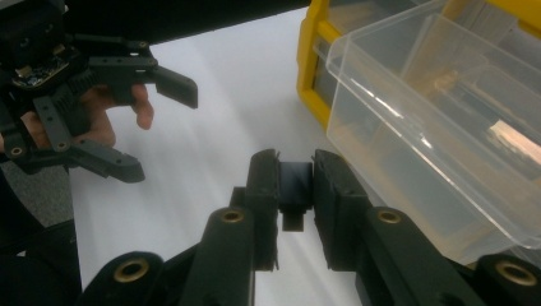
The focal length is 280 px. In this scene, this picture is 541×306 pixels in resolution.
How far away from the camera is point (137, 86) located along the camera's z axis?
0.231m

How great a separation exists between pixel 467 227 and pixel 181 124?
31.7 cm

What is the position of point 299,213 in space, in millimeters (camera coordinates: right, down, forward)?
(9, 20, 89)

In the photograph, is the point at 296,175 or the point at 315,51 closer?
the point at 296,175

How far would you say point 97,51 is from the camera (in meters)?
0.222

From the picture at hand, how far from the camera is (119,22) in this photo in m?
0.960

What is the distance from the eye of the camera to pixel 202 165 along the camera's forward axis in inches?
12.83

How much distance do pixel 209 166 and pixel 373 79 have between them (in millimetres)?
237

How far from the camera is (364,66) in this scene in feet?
0.416

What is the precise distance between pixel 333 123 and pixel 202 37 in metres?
0.369

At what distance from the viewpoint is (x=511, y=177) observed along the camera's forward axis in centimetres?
9.6

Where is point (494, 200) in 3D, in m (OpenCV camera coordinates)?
(0.081, 0.017, 0.099)

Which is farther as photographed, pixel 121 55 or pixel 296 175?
pixel 121 55

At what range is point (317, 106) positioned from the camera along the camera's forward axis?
35.7 centimetres

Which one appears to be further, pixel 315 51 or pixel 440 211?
pixel 315 51

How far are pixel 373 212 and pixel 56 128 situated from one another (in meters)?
0.198

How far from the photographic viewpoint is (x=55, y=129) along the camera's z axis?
17.7 centimetres

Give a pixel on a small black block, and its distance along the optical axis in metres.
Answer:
(296, 188), 0.089 metres
